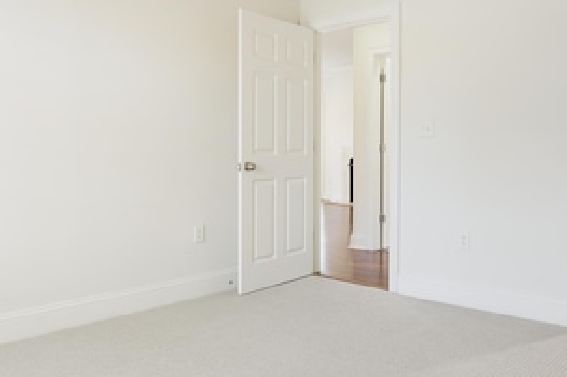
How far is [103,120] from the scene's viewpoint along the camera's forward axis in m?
3.45

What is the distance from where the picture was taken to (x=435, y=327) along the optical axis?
9.96ft

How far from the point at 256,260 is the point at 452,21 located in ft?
7.44

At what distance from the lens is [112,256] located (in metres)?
3.55

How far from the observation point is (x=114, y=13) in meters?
3.45

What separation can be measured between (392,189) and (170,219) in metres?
1.60

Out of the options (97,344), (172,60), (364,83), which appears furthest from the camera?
(364,83)

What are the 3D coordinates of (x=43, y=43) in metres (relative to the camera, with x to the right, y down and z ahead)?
(-1.33, -0.84, 3.19)

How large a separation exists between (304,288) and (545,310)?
70.6 inches

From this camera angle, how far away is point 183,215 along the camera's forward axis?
3.85 m

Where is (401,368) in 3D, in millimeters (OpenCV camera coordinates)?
(593, 874, 2484)

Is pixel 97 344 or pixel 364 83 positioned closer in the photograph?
pixel 97 344

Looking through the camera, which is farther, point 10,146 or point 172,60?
point 172,60

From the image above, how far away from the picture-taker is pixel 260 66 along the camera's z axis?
395 centimetres

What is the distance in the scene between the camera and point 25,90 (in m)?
3.15

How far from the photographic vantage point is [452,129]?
3.41m

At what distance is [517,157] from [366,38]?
290 cm

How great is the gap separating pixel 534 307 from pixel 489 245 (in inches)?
18.6

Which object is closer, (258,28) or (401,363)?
(401,363)

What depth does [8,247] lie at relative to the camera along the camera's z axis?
316 centimetres

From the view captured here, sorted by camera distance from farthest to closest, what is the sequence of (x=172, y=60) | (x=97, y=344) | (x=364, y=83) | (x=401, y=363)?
(x=364, y=83) > (x=172, y=60) > (x=97, y=344) > (x=401, y=363)

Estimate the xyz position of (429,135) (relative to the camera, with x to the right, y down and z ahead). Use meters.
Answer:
(1.07, -0.39, 3.54)

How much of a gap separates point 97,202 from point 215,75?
1.23m
